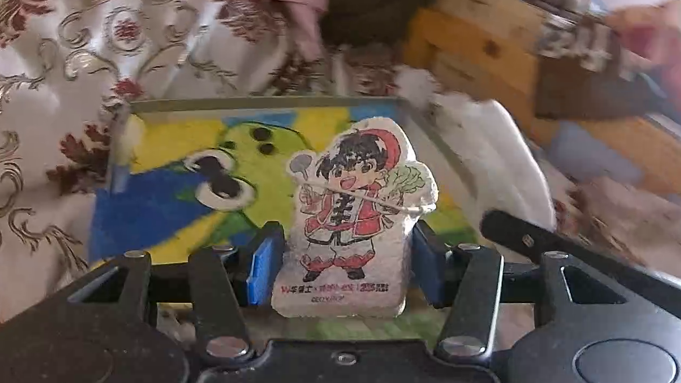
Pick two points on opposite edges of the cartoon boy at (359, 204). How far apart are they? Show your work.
Actual size ≈ 3.6 cm
Edge pixels: (301, 205), (399, 204)
Size in pixels = √((399 − 301)² + (205 − 204)²) = 98 px
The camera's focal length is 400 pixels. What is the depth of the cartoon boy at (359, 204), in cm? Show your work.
Distance from the camera = focal length × actual size / size in pixels = 400 × 3.6 / 98 = 14.7 cm
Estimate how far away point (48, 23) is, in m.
0.383
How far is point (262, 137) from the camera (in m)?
0.448
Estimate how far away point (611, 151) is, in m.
0.437
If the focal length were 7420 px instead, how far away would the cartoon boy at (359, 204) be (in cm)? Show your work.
Distance from the camera = focal length × actual size / size in pixels = 7420 × 3.6 / 98 = 272.6 cm
